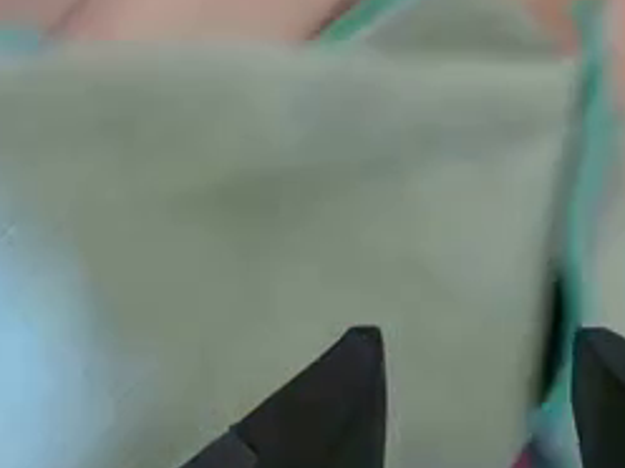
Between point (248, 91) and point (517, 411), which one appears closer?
point (248, 91)

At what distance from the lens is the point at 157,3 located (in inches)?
8.84

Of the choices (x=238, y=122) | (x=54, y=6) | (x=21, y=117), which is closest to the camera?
(x=21, y=117)

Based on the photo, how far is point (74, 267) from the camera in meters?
0.17

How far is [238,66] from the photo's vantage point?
0.618ft

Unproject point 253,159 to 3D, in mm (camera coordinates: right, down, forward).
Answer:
(-13, -17, 189)

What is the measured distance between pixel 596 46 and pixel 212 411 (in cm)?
19.4

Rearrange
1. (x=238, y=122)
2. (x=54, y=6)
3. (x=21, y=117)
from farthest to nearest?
(x=54, y=6)
(x=238, y=122)
(x=21, y=117)

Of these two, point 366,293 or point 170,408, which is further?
point 366,293

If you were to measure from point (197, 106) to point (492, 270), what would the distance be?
90 mm

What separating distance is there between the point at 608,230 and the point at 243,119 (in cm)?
13.1

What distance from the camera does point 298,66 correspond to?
0.644ft

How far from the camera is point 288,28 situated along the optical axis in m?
0.24

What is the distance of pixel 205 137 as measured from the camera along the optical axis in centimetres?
18.2

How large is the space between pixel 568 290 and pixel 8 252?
5.84 inches

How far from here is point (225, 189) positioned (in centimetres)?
18.5

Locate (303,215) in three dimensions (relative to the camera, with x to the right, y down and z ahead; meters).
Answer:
(-0.002, -0.005, 0.195)

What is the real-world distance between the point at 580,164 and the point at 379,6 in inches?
3.02

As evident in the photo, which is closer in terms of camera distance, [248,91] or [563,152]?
[248,91]

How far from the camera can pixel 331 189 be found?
0.20 meters

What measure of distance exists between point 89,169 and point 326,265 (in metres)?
0.06

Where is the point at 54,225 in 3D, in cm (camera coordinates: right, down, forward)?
(-5.0, -0.2, 16.7)

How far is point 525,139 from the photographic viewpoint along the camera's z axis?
23.0 cm
